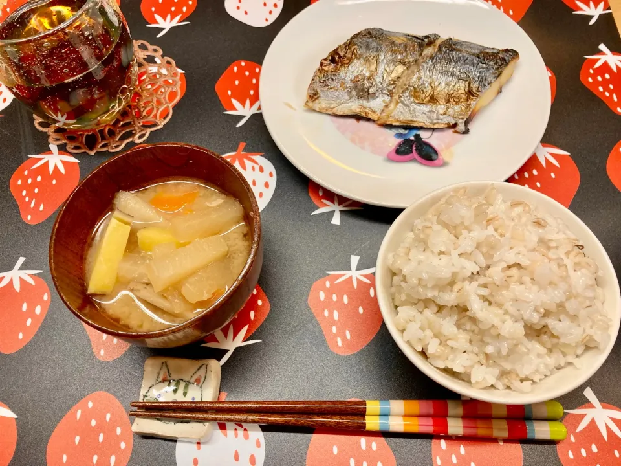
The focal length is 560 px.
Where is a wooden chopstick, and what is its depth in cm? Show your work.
Pixel: (384, 424)
Opposite edges: (132, 414), (565, 430)
Apparent span = √((565 - 132)² + (430 - 414)²) = 433 px
Physical span ≈ 19.5 cm
Depth = focal length · physical span / apparent span = 560 · 19.5 / 433 = 25.2 cm
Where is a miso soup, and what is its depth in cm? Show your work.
Pixel: (165, 254)
Opposite edges: (94, 300), (240, 204)
Apparent span = √((240 - 94)² + (300 - 204)²) = 175 px
Physical span ≈ 7.9 cm
Depth = focal length · physical span / apparent span = 560 · 7.9 / 175 = 25.3 cm
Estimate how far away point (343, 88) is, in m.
0.343
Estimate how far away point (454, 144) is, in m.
0.324
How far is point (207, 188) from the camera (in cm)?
27.3
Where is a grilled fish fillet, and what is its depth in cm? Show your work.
Pixel: (410, 79)
Opposite edges: (311, 81), (509, 77)
Apparent span = √((509 - 311)² + (81 - 77)²) = 198 px
Physical span ≈ 12.3 cm
Depth = focal length · physical span / apparent span = 560 · 12.3 / 198 = 34.8 cm
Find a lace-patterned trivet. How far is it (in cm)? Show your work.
Pixel: (134, 114)
Opposite edges: (70, 152), (178, 70)
Apparent span = √((178 - 70)² + (152 - 70)²) = 136 px
Physical span ≈ 8.3 cm
Depth = focal length · physical span / apparent span = 560 · 8.3 / 136 = 34.2 cm
